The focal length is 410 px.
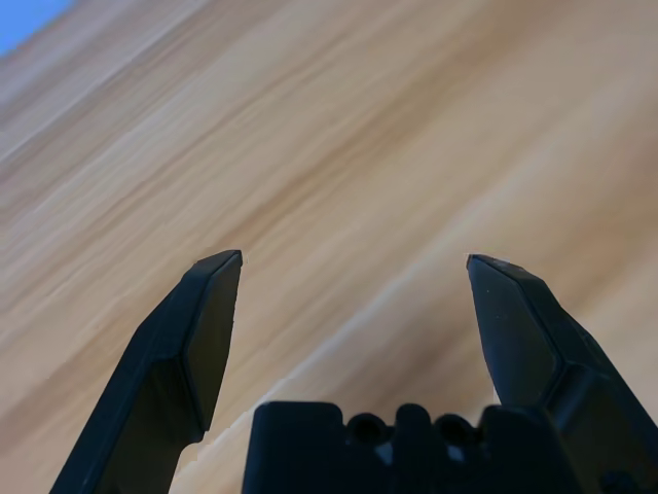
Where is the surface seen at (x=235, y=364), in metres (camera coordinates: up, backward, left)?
(-0.077, -0.271, 0.062)

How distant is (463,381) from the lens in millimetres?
222

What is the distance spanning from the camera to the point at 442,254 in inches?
10.26

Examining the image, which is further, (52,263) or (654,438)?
(52,263)

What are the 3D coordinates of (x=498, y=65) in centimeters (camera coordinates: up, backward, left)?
(14.7, -32.0, -13.5)

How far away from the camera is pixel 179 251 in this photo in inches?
13.28

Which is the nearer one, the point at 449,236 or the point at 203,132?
the point at 449,236

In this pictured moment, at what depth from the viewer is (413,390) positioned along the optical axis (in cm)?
22.8

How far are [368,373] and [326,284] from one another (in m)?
0.067

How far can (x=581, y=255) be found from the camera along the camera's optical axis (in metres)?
0.233

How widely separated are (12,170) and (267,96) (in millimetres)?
347

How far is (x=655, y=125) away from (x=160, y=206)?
0.381 meters

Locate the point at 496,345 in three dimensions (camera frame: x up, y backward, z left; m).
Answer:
(-0.025, -0.105, -0.043)

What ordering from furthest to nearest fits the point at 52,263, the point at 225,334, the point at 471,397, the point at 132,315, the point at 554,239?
1. the point at 52,263
2. the point at 132,315
3. the point at 554,239
4. the point at 471,397
5. the point at 225,334

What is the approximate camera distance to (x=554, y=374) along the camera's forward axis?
78 millimetres

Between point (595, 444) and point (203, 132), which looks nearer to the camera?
point (595, 444)

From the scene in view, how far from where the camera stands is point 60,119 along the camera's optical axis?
51.9 cm

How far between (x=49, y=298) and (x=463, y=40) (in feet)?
1.408

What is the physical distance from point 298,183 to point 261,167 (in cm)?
4.5

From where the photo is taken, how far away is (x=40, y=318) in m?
0.353

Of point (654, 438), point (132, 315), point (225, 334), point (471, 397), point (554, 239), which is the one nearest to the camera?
point (654, 438)

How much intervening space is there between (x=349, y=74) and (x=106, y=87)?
341 mm

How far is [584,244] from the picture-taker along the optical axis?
0.772 feet
